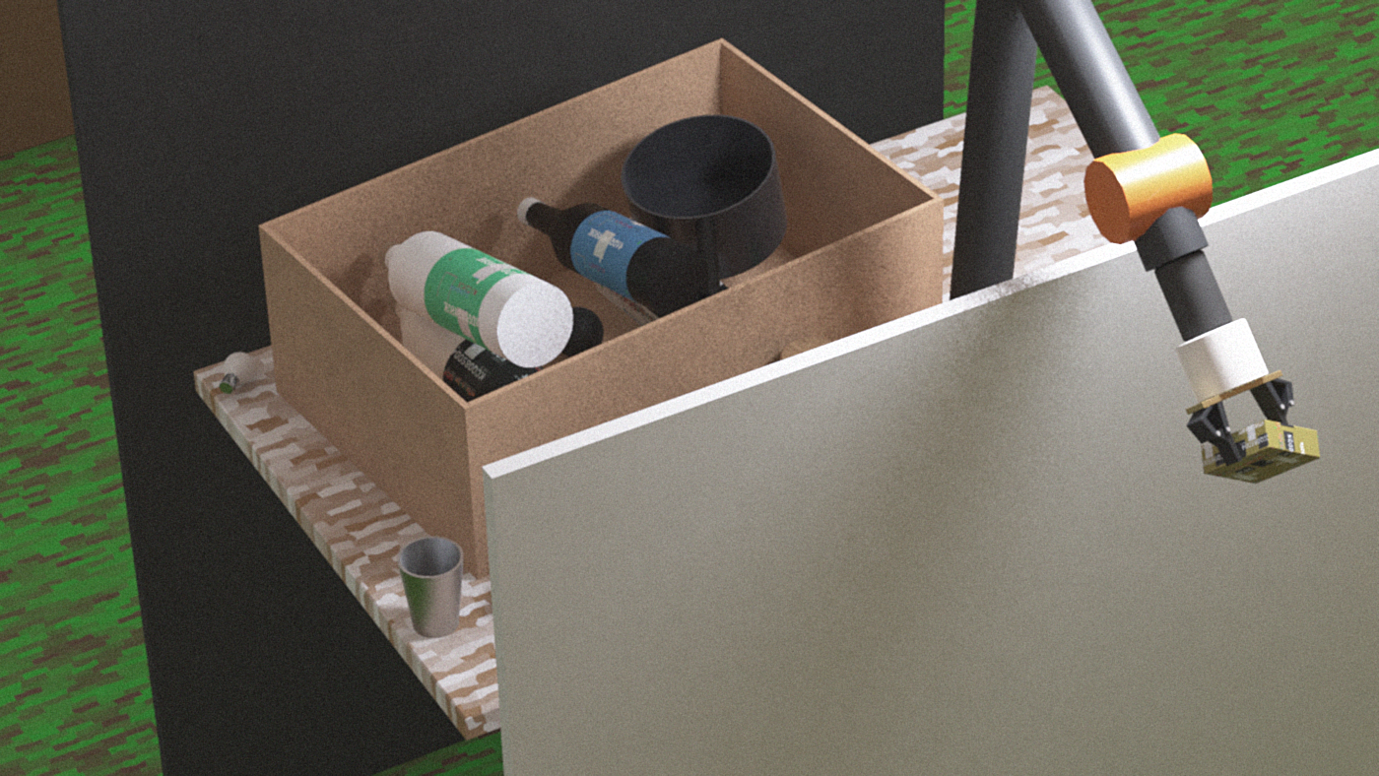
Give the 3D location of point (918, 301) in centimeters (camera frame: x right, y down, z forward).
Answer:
(24.4, -9.2, 449.6)

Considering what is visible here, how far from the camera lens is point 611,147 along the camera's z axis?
15.338 feet

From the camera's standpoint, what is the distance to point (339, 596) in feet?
17.159

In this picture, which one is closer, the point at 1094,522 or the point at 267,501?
the point at 1094,522

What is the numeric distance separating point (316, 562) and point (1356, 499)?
1384mm

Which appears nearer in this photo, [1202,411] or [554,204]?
[1202,411]

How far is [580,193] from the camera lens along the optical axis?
184.34 inches

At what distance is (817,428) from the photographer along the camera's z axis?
156.59 inches

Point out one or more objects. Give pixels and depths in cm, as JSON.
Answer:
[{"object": "cup", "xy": [432, 584], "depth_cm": 417.9}, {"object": "box", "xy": [1264, 452], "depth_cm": 386.1}]

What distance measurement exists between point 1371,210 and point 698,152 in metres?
0.814

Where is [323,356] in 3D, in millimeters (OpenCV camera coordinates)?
(-384, -33, 4422)

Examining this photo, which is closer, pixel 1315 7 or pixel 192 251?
pixel 192 251

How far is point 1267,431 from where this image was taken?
151.70 inches

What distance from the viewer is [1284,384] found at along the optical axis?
155.16 inches

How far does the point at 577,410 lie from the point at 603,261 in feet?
0.663

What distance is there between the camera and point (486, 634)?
13.892 ft

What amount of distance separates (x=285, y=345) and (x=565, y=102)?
0.413 m

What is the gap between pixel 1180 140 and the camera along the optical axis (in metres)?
3.911
